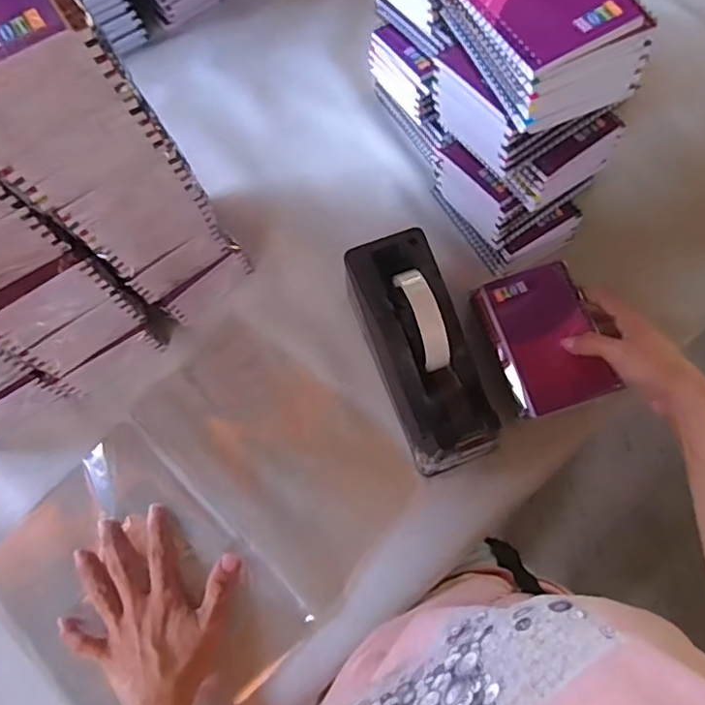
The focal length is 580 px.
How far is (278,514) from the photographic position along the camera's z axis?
53.0 cm

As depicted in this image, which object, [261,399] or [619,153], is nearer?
[261,399]

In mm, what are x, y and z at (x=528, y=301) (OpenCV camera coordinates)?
(162, -48, 521)

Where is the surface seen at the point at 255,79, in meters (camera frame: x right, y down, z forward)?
(-0.118, -0.333, 0.694)

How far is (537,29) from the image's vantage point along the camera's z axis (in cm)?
34.3

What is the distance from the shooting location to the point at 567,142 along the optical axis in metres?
0.45

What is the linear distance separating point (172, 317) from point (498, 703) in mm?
433

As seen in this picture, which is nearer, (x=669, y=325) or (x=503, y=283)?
(x=503, y=283)

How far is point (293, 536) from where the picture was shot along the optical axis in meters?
0.52

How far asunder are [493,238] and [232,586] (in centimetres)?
38.5

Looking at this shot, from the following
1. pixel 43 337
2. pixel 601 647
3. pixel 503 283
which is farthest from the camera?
pixel 503 283

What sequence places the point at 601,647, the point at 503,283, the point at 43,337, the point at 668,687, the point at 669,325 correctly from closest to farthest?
the point at 668,687 → the point at 601,647 → the point at 43,337 → the point at 503,283 → the point at 669,325

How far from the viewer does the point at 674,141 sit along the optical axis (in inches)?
26.50

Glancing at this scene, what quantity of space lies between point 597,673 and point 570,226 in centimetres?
42.3

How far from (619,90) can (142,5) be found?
568mm

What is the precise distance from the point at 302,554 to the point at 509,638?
0.26m

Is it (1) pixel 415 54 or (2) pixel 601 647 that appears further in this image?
(1) pixel 415 54

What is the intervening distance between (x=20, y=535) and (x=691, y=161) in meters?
0.81

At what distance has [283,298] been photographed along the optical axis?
23.35 inches

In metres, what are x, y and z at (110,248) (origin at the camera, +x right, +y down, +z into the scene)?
(-0.183, -0.080, 0.446)

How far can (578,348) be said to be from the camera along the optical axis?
1.587 ft

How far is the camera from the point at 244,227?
24.06 inches

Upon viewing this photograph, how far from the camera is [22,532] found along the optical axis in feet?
1.72
